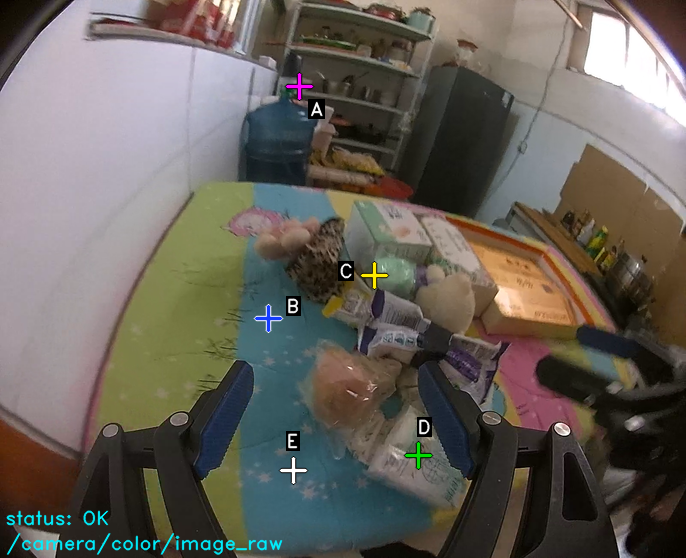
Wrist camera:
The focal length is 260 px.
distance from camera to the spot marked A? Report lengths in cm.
144.6
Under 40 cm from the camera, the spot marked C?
yes
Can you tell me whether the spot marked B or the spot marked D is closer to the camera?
spot marked D
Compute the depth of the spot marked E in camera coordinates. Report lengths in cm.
15.1
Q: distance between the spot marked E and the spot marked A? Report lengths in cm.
206.8
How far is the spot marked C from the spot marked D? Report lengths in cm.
14.9
